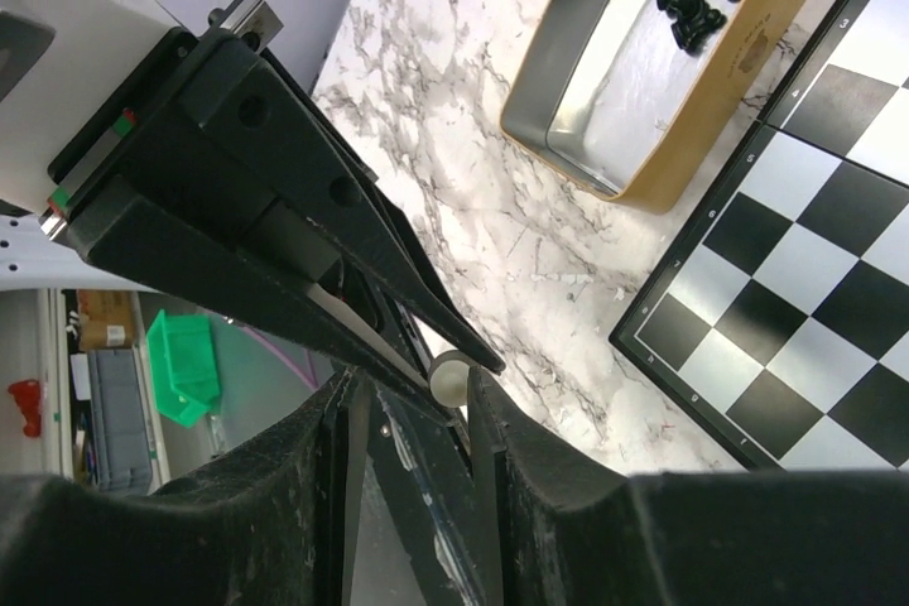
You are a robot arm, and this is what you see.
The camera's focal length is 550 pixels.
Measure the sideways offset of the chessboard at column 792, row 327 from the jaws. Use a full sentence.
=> The arm's lateral step to align the jaws with the chessboard at column 792, row 327 is 17.4 centimeters to the right.
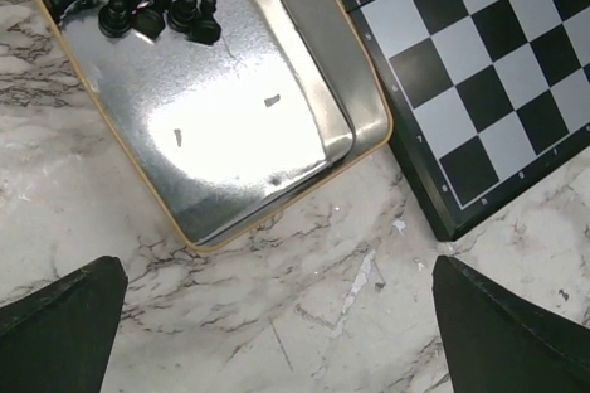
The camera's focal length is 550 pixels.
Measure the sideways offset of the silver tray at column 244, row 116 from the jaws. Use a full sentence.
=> The arm's lateral step to align the jaws with the silver tray at column 244, row 116 is 2.3 centimeters to the left.
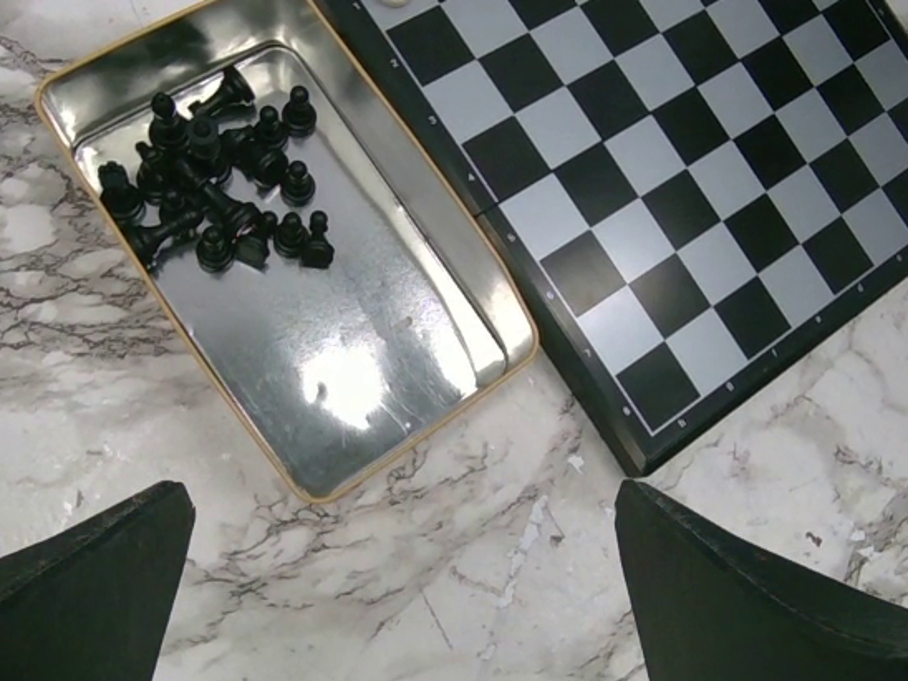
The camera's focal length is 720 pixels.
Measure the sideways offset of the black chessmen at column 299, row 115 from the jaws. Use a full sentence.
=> The arm's lateral step to align the jaws with the black chessmen at column 299, row 115 is 5.2 centimeters to the left.
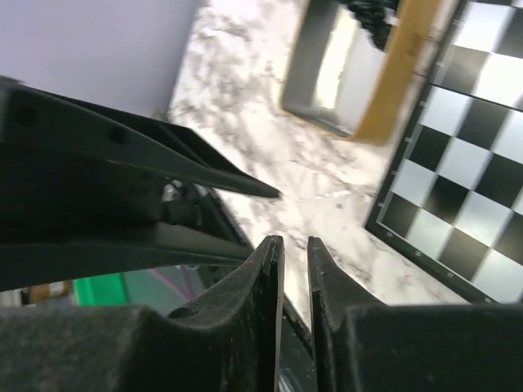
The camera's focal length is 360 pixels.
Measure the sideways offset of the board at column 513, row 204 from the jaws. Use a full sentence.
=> The arm's lateral step to align the jaws with the board at column 513, row 204 is 15.0 centimeters to the right.
